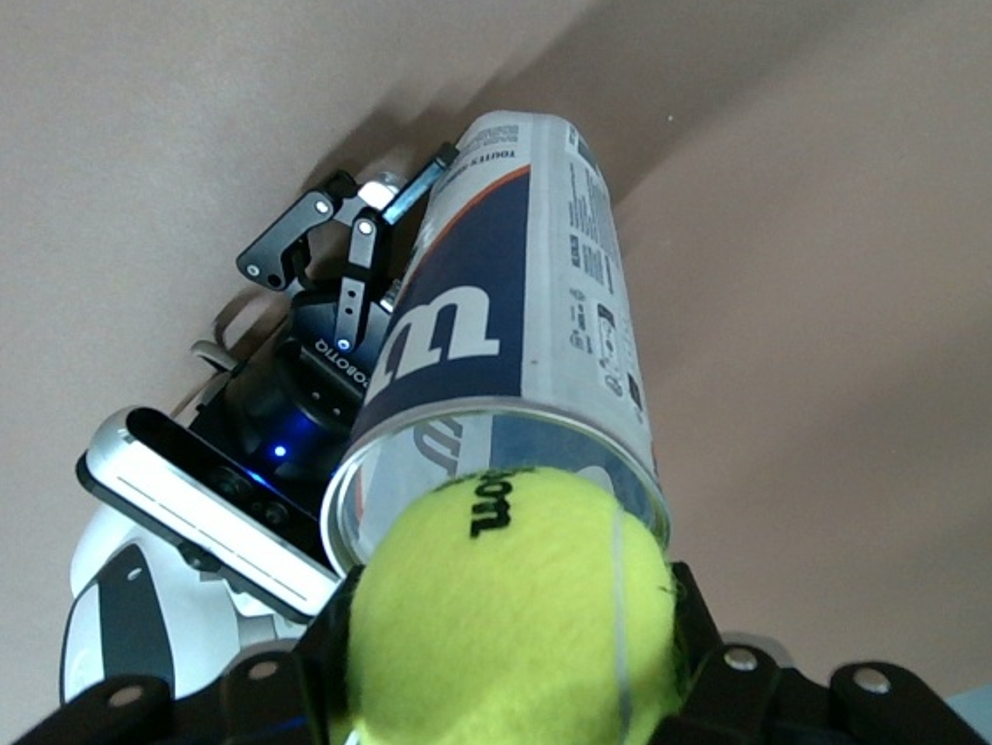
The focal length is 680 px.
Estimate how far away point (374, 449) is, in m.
0.159
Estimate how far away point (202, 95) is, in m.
0.290
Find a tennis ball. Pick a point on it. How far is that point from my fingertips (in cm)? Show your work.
Where the fingertips would meet: at (520, 589), depth ~ 16.4 cm
Tennis ball: at (509, 612), depth ~ 11.2 cm
Ahead = object depth - fingertip depth = 11.2 - 16.4 = -5.2 cm
Right of the fingertips ~ 0.2 cm
Down from the fingertips ~ -1.5 cm
Distance = sqrt(ahead**2 + right**2 + down**2) = sqrt((-5.2)**2 + 0.2**2 + (-1.5)**2) = 5.4 cm
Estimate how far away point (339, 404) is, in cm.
32.9
